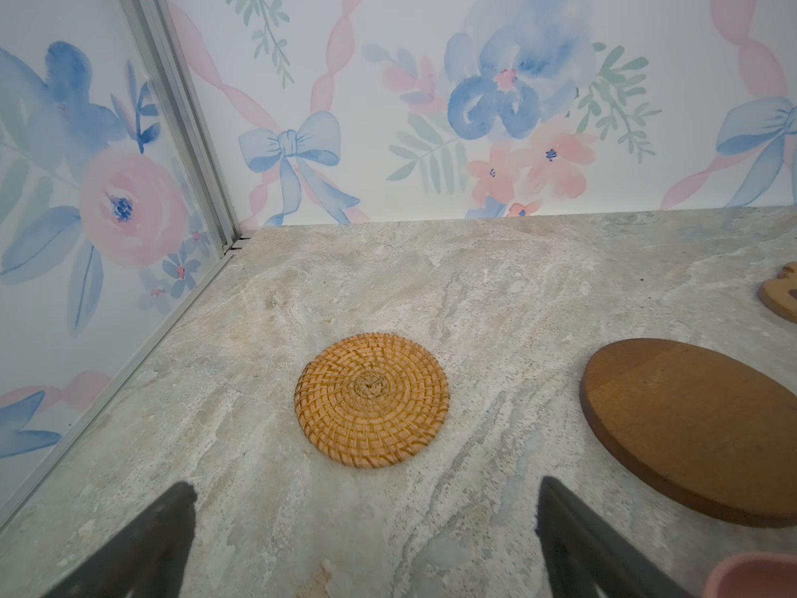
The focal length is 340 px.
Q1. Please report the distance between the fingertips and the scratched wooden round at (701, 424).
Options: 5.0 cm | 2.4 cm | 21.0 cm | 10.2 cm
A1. 21.0 cm

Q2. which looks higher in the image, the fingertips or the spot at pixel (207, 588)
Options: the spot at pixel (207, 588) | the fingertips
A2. the fingertips

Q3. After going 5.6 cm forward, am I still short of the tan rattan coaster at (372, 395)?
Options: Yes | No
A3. Yes

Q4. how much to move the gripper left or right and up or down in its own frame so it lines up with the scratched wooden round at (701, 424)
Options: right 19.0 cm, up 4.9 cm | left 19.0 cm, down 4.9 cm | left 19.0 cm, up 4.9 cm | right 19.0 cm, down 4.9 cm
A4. right 19.0 cm, down 4.9 cm

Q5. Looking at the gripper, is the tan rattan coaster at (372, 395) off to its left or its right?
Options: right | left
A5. right

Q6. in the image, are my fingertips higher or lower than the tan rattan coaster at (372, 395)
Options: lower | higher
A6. lower

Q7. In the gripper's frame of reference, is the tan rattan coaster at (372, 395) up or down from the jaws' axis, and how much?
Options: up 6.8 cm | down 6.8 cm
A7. down 6.8 cm

